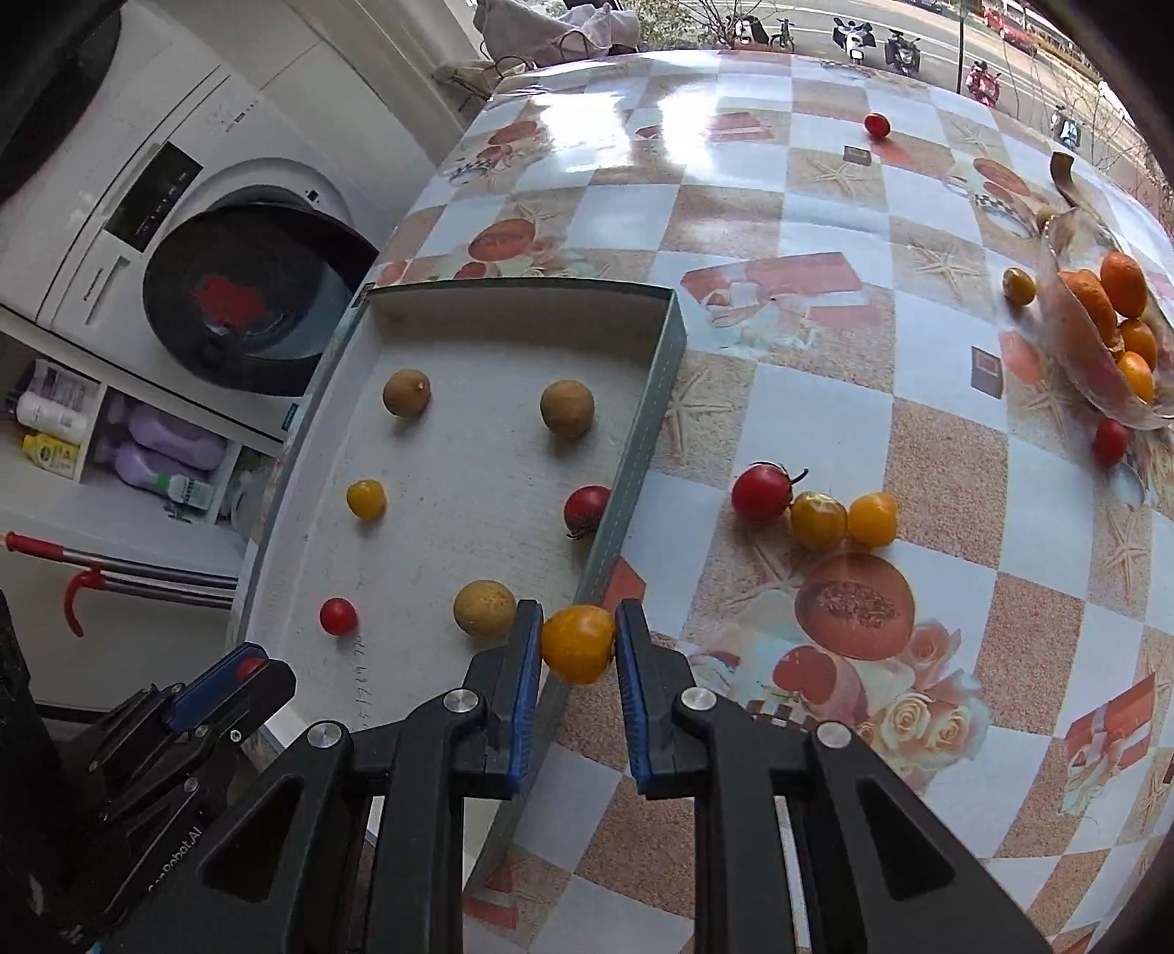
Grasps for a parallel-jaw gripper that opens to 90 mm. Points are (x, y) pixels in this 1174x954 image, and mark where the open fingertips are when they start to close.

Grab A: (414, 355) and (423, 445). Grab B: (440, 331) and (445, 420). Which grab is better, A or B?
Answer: A

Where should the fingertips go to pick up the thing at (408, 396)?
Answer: [[384, 440], [448, 357]]

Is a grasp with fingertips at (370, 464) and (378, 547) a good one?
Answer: Yes

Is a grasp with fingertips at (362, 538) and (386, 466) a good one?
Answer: Yes

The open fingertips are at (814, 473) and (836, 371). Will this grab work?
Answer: No

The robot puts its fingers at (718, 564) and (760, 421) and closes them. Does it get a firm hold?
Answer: Yes

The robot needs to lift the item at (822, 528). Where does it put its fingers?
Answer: [[798, 576], [821, 474]]

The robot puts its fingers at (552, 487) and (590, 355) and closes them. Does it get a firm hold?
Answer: Yes

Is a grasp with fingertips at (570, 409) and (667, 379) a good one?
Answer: No

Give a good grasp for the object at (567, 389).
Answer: [[540, 451], [614, 386]]

